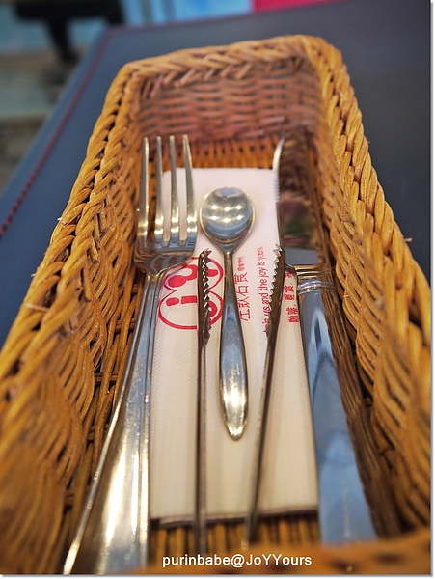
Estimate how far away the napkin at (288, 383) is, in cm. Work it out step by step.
Edges: (234, 169), (232, 520)
Actual size across the line of sight: about 14.9 cm
Size in the image = sqrt((234 - 232)^2 + (520 - 169)^2) = 351 px
Focal length: about 530 px
Depth = focal length * actual size / size in the image = 530 * 14.9 / 351 = 22.5 cm
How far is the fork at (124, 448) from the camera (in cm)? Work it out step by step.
Edges: (185, 134), (102, 573)
Actual size across the line of sight: about 17.9 cm
Size in the image = sqrt((185 - 102)^2 + (573 - 134)^2) = 447 px
Depth = focal length * actual size / size in the image = 530 * 17.9 / 447 = 21.2 cm
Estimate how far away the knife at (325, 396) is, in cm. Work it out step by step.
Edges: (279, 139), (348, 542)
Actual size across the line of sight: about 17.7 cm
Size in the image = sqrt((348 - 279)^2 + (542 - 139)^2) = 409 px
Depth = focal length * actual size / size in the image = 530 * 17.7 / 409 = 22.9 cm
